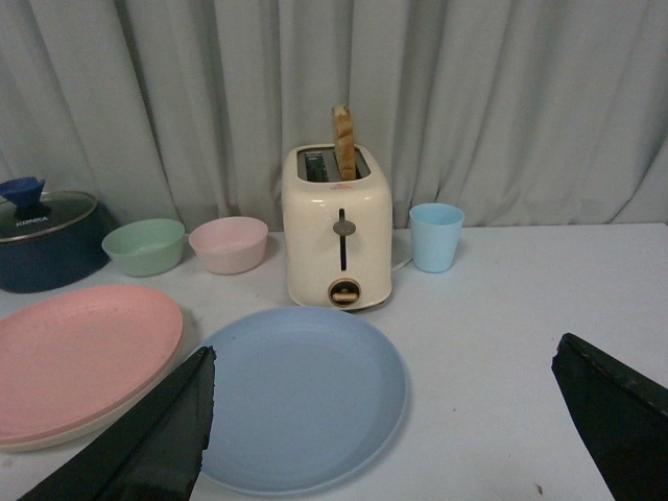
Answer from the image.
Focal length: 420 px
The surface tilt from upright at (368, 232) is 4°.
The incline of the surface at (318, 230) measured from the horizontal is 85°.
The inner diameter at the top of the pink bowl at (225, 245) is 108 millimeters.
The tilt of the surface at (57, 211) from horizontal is 4°.
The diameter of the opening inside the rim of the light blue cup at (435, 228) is 80 millimeters.
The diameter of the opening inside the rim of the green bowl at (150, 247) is 110 millimeters.
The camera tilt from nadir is 60°.
